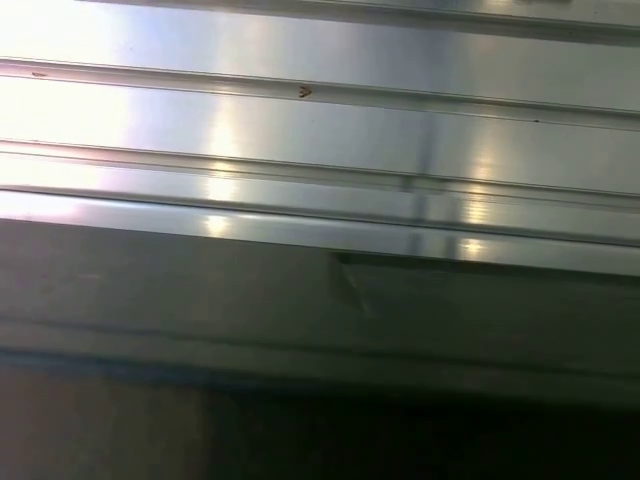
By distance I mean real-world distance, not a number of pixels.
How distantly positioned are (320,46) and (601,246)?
0.593 ft

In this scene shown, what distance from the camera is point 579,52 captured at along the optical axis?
0.628ft

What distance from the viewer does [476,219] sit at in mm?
209

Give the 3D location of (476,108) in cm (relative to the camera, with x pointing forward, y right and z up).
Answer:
(19.6, 7.9, 6.8)

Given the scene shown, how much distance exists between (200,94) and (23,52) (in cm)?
9.0

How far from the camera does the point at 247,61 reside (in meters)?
0.193

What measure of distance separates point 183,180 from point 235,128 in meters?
0.040

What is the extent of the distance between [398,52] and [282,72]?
5.7 cm

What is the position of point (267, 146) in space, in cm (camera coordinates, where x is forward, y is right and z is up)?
(19.9, -2.5, 4.9)

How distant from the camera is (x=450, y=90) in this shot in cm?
19.4

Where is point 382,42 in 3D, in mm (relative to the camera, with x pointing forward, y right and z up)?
(192, 32, 99)

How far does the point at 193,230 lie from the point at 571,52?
210 mm

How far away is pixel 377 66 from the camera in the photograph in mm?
193

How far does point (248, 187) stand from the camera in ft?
0.688

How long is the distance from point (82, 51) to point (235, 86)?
0.077m

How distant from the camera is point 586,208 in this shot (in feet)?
0.683

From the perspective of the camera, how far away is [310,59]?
193mm

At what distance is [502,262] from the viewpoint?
0.207m
